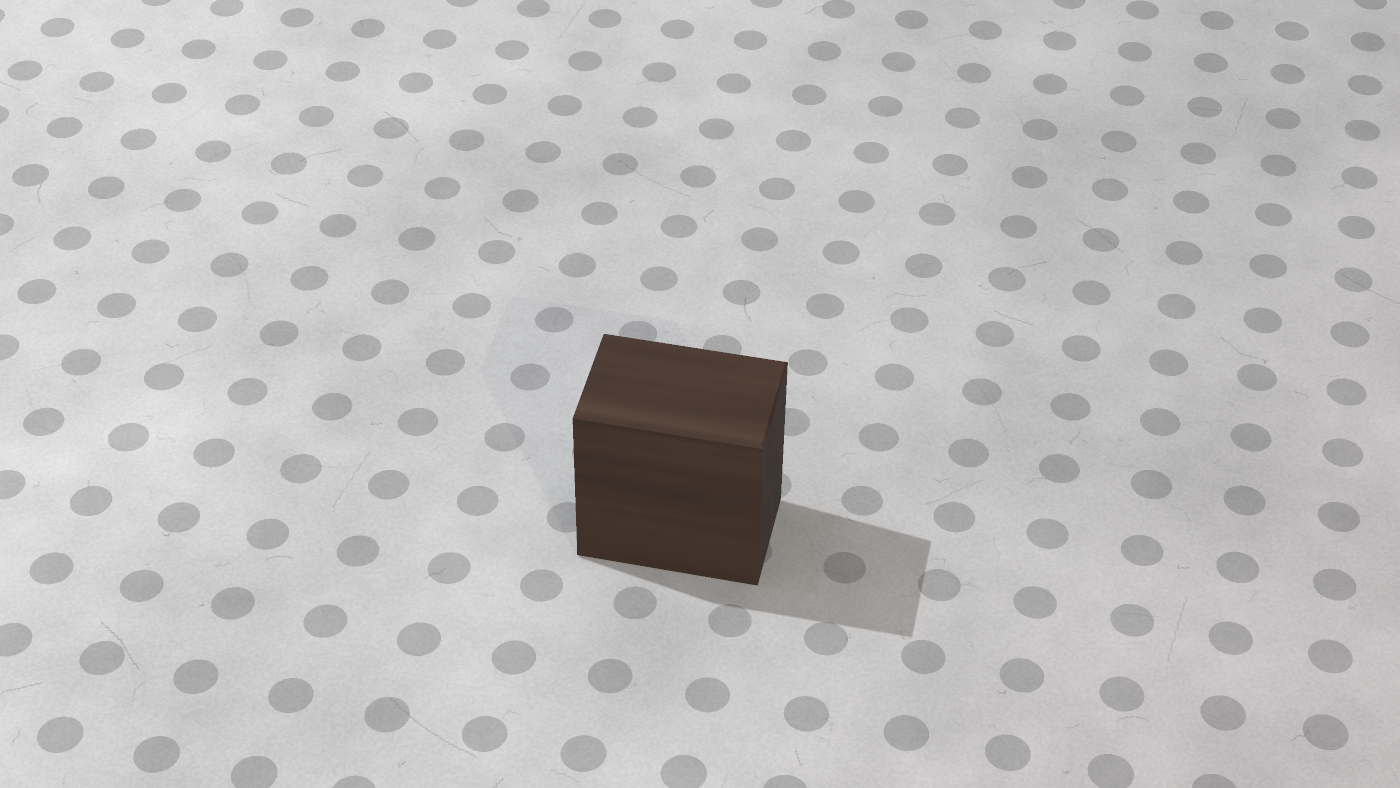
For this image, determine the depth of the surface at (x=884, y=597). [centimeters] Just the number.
54
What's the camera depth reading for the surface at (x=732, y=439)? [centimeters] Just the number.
51
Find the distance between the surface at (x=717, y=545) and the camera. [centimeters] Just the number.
53
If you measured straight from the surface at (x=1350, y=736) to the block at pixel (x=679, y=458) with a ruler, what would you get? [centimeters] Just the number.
16
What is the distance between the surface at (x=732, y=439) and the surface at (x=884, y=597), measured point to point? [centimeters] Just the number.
6
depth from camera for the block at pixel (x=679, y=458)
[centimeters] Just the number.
52
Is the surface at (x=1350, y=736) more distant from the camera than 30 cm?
Yes.
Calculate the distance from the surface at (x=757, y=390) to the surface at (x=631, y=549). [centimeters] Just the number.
5
